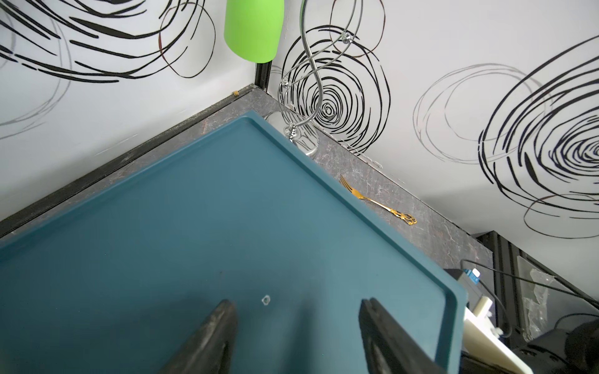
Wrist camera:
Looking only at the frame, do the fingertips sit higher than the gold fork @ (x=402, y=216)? No.
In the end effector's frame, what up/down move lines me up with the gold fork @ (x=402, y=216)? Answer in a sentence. You'd move 17.5 centimetres down.
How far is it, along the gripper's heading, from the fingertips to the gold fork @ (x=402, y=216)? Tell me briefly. 33.3 centimetres in the pointing direction.
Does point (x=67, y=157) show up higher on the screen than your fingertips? Yes.
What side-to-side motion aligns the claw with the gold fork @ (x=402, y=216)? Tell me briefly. Best guess: 23.7 centimetres right.
